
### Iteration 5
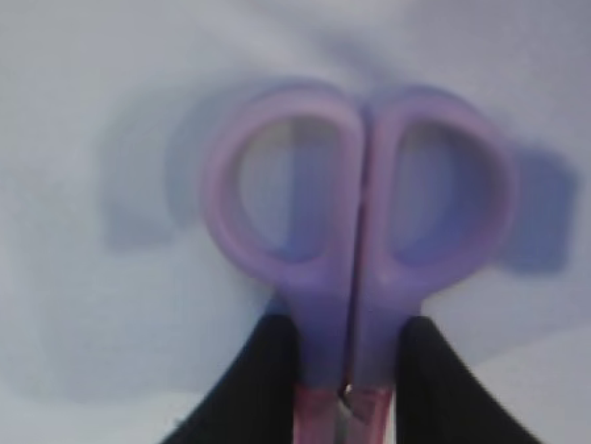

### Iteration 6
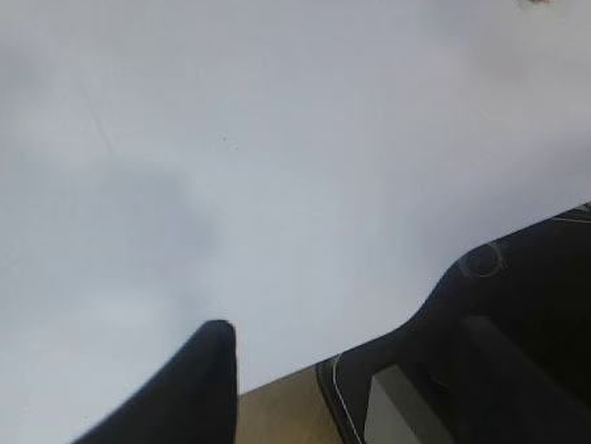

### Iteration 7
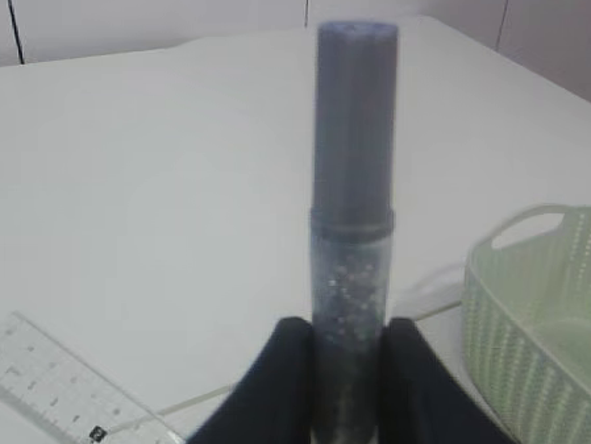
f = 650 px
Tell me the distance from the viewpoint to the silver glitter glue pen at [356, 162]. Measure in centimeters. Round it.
about 10 centimeters
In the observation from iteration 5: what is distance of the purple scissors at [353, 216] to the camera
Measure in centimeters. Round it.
about 11 centimeters
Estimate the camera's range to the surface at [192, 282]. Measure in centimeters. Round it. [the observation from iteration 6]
about 35 centimeters
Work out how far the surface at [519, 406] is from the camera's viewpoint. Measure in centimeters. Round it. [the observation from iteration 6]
about 9 centimeters
